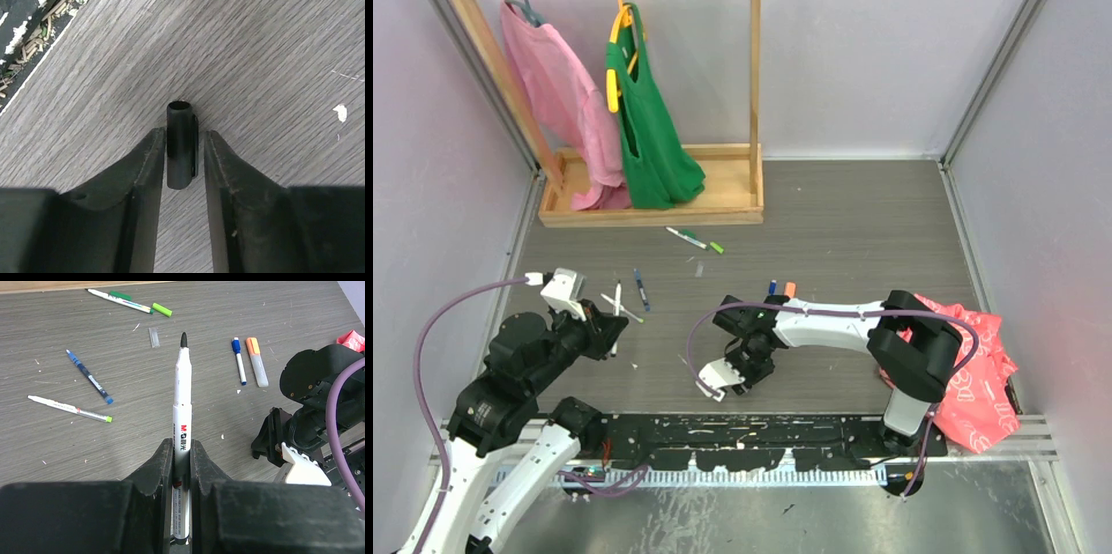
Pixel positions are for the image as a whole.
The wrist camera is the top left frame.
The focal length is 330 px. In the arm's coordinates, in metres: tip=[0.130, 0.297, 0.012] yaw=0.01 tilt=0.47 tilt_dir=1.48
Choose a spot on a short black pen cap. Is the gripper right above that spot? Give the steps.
Short black pen cap: pixel (182, 155)
Going straight down, the gripper lands at: (183, 135)
Gap right in the image ≈ 0.000 m
Gap up in the image ≈ -0.006 m
Image right, in the arm's axes = (cos(yaw), sin(yaw)) = (cos(0.01), sin(0.01)) = (1.000, 0.010)
Image up, in the arm's axes = (-sin(yaw), cos(yaw)) = (-0.010, 1.000)
Move = gap right · image right + gap up · image up = 0.000 · (1.000, 0.010) + (-0.006) · (-0.010, 1.000) = (0.000, -0.006) m
New position = tip + move = (0.130, 0.297) + (0.000, -0.006) = (0.130, 0.291) m
Distance to move = √(0.000² + (-0.006)²) = 0.006 m
Lined up (within 0.02 m)? 0.006 < 0.02, so yes
